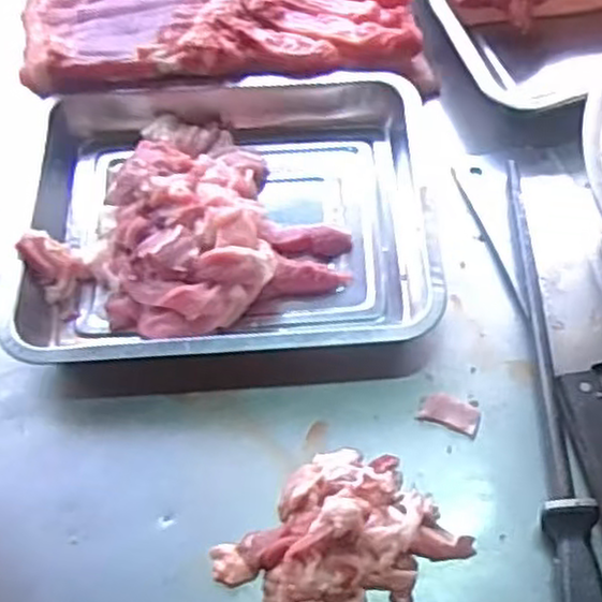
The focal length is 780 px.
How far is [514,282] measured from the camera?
0.581 m

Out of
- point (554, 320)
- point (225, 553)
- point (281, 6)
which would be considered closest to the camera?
point (225, 553)

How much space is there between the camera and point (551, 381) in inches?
20.30

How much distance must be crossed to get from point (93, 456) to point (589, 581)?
0.326m

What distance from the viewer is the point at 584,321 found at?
55.3 cm

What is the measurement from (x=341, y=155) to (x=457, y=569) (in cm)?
34.9

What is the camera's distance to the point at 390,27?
66.7 centimetres

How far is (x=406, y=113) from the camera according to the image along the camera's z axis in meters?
0.640

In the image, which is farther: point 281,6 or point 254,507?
point 281,6

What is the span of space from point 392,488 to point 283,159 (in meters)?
0.296

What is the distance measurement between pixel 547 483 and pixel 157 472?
25.7 cm

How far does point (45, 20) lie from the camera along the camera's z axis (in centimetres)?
69.9

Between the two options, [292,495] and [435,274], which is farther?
[435,274]

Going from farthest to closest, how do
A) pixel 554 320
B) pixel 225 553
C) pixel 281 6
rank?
pixel 281 6, pixel 554 320, pixel 225 553

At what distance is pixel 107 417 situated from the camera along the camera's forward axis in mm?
548

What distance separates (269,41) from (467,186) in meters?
0.201

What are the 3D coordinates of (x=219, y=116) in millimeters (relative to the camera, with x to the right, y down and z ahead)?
(-65, -154, 686)

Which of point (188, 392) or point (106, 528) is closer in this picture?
point (106, 528)

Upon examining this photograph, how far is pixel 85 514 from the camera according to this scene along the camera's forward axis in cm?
51.1

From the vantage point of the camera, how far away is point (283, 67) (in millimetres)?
672

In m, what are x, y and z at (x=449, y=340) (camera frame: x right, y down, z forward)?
(0.109, 0.029, 0.561)

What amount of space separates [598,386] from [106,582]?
0.341m

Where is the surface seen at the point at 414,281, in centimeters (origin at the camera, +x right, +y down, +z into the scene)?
(8.7, -1.4, 58.2)
